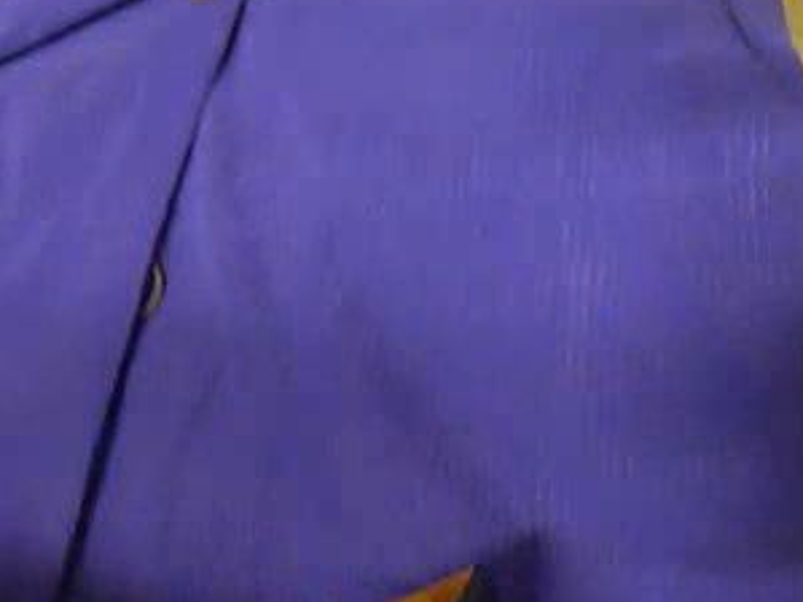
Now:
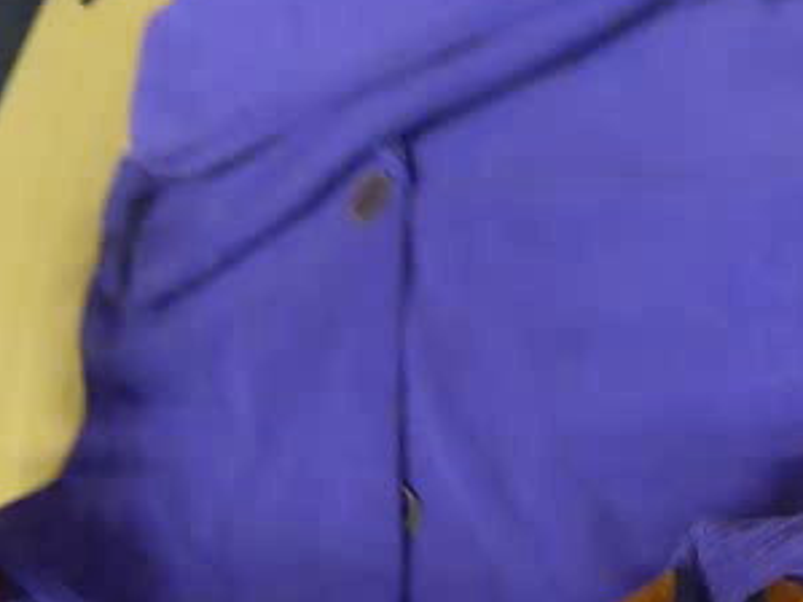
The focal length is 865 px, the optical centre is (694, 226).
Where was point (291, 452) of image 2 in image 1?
[52, 219]
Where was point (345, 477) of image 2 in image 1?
[97, 246]
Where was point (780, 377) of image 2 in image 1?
[573, 186]
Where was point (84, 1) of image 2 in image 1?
out of view
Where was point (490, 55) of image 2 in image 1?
out of view
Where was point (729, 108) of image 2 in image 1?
out of view
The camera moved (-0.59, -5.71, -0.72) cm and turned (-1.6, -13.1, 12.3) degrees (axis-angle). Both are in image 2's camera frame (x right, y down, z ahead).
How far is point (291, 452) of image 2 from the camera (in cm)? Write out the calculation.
In image 1: (52, 219)
Lens distortion: too large to triangulate
Depth by eye ≈ 25.4 cm
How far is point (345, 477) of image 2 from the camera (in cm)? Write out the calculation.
In image 1: (97, 246)
Lens distortion: too large to triangulate
Depth by eye ≈ 24.2 cm
